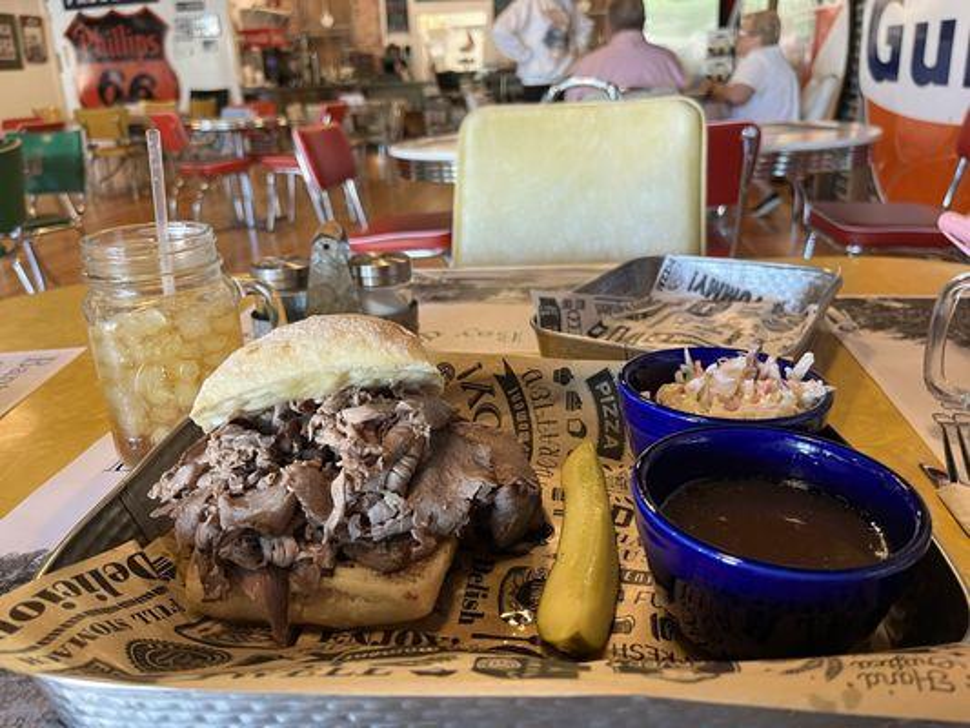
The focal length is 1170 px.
the french dip sandwich, width
A. 15 cm
B. 25 cm
A
Before I do anything, I need to know how wide the blue ceramic bowl at x=759, y=586 is.
A. 26 cm
B. 6 cm
C. 10 cm
D. 16 cm
C
Would you say the toasted bun at x=343, y=594 or the mason jar at x=157, y=324 is farther from the camera?
A. the toasted bun
B. the mason jar
B
How wide is the mason jar at x=157, y=324, for grasping purposes?
A. 9 cm
B. 6 cm
A
Who's closer to the camera, the metal serving tray at x=725, y=284 or the blue ceramic bowl at x=759, y=586?
A. the metal serving tray
B. the blue ceramic bowl
B
